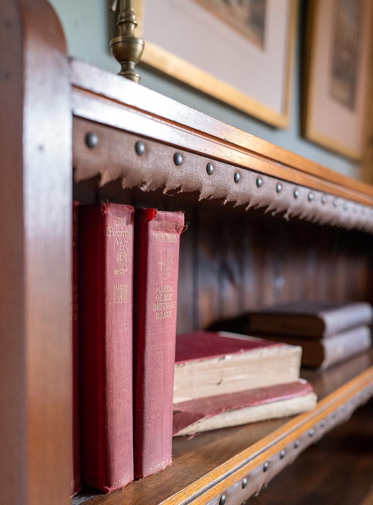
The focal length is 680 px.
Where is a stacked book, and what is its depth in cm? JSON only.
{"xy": [234, 381], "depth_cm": 61.4}
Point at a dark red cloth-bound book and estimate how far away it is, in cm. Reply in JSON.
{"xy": [75, 362], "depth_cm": 44.1}
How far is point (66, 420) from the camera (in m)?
0.366
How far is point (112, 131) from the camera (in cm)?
39.3
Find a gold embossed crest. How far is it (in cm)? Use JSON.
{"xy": [165, 262], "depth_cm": 46.9}
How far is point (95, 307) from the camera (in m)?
0.436
